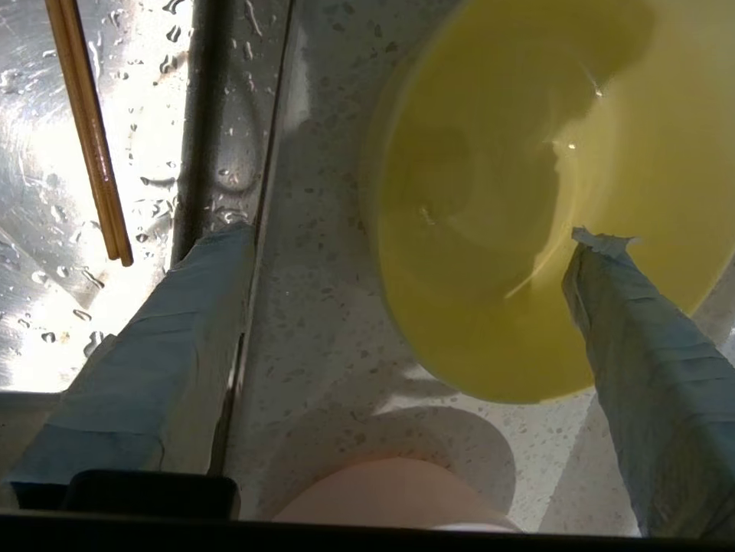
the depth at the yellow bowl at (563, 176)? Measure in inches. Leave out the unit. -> 6.7
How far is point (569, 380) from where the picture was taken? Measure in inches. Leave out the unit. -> 6.0
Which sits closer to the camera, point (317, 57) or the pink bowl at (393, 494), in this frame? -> point (317, 57)
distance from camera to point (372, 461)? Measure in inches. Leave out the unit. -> 7.8
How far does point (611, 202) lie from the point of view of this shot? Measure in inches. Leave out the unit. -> 6.7
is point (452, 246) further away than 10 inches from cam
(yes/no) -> No
